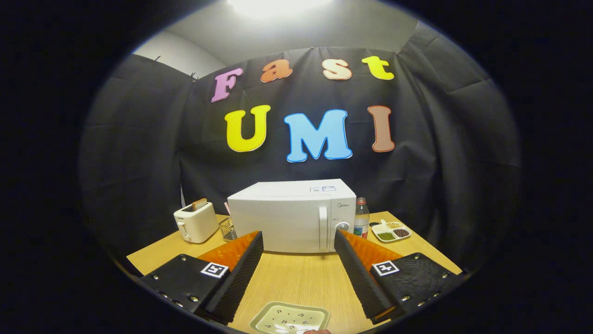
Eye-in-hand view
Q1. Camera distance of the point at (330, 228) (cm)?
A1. 42.0 centimetres

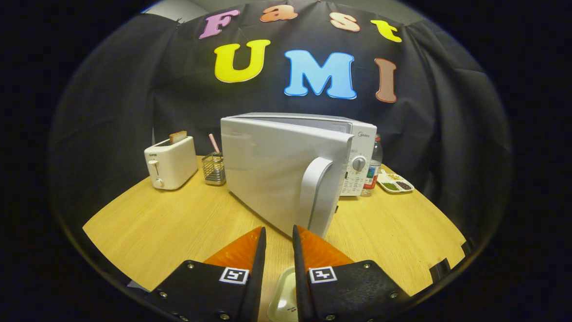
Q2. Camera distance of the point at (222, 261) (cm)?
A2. 7.5 centimetres

